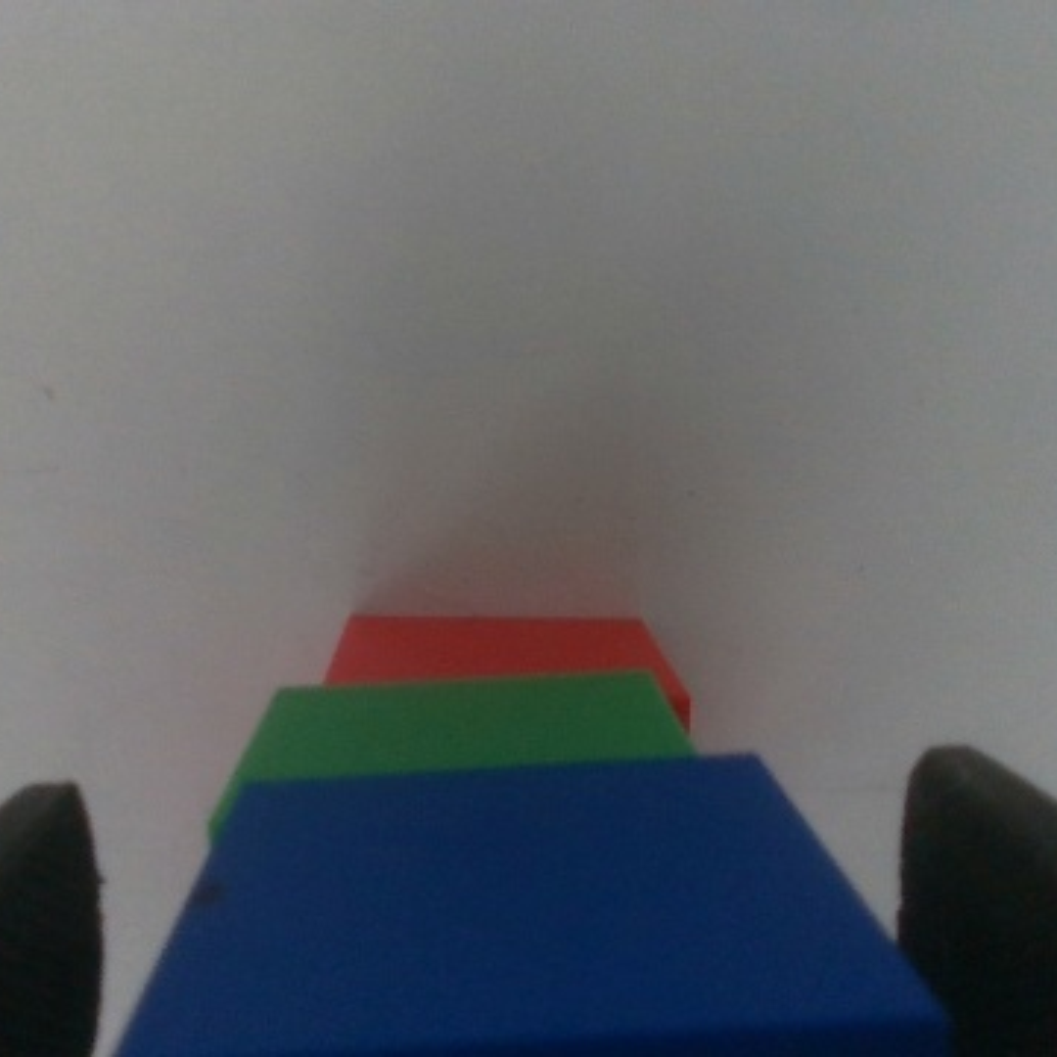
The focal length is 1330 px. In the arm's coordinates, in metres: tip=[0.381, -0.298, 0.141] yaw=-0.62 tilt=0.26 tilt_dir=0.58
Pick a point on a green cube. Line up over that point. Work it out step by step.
Green cube: pixel (397, 729)
Where the gripper would land: (516, 874)
Offset right in the image ≈ -0.009 m
Offset up in the image ≈ 0.001 m
Image right, in the arm's axes = (cos(yaw), sin(yaw)) = (cos(-0.62), sin(-0.62)) = (0.814, -0.581)
Image up, in the arm's axes = (-sin(yaw), cos(yaw)) = (0.581, 0.814)
Move = offset right × image right + offset up × image up = -0.009 × (0.814, -0.581) + 0.001 × (0.581, 0.814) = (-0.007, 0.006) m
Goal = tip + move = (0.381, -0.298) + (-0.007, 0.006) = (0.374, -0.292) m
Length of the move = √((-0.007)² + 0.006²) = 0.009 m
Lined up before the move (within 0.02 m)? 0.009 < 0.02, so yes
